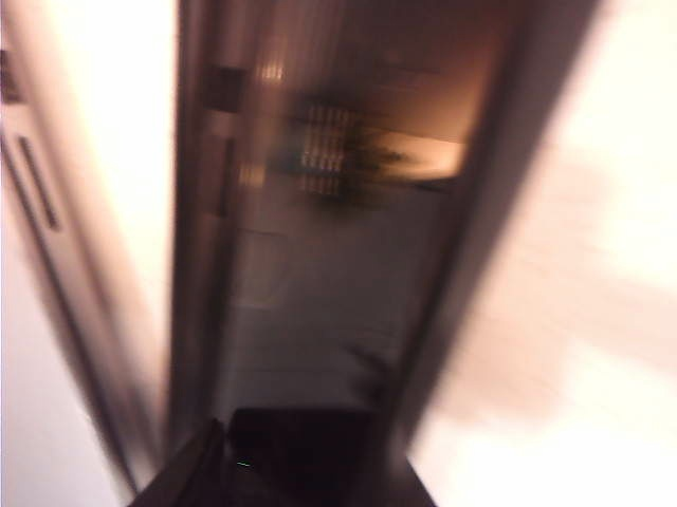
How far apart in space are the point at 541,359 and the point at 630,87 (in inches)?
2.12

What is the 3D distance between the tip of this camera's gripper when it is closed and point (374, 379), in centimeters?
2.1

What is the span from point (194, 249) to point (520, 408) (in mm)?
84

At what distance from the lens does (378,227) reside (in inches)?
3.75

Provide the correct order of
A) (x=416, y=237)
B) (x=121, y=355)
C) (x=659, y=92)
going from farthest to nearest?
(x=121, y=355) > (x=416, y=237) > (x=659, y=92)

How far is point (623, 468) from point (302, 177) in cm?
9.0

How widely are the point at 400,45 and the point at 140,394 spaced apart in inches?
5.28

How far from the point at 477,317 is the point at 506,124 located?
0.133 feet

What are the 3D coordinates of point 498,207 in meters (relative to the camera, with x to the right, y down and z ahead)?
(0.028, -0.008, 0.086)

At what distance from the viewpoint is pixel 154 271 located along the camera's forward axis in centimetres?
13.9

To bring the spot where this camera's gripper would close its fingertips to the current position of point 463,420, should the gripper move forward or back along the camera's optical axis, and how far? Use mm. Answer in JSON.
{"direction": "forward", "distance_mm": 17}

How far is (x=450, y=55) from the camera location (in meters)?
0.080

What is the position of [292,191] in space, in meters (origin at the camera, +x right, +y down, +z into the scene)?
(-0.011, -0.012, 0.099)

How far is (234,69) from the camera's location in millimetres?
96

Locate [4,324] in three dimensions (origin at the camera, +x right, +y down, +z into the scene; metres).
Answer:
(-0.105, 0.023, 0.149)

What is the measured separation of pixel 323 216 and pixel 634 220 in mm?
56

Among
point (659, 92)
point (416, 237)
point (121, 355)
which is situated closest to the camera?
point (659, 92)

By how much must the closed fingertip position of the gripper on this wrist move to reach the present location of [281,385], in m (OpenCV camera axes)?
(-0.006, -0.005, 0.020)

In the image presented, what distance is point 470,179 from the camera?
0.086m

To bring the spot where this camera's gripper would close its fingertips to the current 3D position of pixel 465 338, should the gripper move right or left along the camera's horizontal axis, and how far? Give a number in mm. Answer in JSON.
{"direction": "right", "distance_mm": 35}

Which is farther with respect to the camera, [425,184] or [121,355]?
[121,355]

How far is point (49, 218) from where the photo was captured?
129 mm

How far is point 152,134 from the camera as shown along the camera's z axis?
4.79 inches

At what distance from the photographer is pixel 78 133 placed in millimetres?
133

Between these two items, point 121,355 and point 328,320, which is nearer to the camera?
point 328,320

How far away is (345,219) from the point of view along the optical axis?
9.7cm

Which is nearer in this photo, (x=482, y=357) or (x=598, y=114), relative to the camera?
(x=598, y=114)
